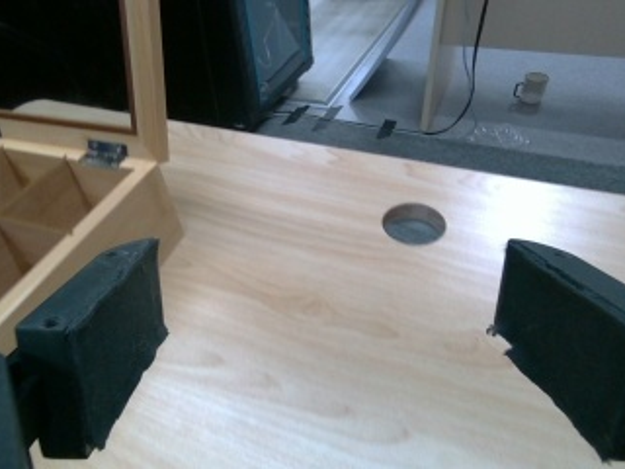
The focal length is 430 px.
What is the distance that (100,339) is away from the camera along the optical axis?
0.218ft

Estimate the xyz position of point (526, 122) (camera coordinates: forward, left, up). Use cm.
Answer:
(163.4, -80.6, 42.5)

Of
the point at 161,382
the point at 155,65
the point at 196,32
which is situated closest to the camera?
the point at 161,382

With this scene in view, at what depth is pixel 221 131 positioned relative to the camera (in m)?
0.471

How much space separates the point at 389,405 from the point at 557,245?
181 millimetres

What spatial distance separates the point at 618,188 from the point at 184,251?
145.1 centimetres

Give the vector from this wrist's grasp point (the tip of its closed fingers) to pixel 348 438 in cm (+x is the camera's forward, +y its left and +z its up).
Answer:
(11.7, -1.5, -10.4)

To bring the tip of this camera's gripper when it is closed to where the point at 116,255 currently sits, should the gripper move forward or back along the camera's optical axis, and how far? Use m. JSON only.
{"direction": "back", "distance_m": 0.032}

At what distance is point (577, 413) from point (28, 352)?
88 mm

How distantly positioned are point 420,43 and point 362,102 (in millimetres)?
683

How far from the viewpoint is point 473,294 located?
0.961 feet

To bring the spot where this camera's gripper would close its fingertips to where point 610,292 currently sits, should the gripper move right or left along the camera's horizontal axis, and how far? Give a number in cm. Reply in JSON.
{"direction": "right", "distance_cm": 4.4}

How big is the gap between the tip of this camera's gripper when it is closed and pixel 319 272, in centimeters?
20.4

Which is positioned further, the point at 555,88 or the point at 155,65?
the point at 555,88

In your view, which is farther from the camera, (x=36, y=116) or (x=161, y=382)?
(x=36, y=116)

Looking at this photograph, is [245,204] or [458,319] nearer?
[458,319]

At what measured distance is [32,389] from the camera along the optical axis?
0.060 metres

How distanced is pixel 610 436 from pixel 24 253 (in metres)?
0.328

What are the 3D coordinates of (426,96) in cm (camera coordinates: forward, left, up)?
(156.1, -41.4, 50.1)

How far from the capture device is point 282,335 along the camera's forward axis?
27.9cm

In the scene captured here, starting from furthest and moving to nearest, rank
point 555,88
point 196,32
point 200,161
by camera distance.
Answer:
point 555,88, point 196,32, point 200,161

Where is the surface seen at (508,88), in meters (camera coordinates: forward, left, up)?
(1.826, -0.828, 0.616)

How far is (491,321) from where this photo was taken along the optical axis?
0.907 feet

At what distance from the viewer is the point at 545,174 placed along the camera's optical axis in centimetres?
141.1

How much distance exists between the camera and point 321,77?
6.642 ft

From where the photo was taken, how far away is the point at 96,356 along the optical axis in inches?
2.58

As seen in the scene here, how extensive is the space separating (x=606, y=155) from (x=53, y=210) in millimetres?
1667
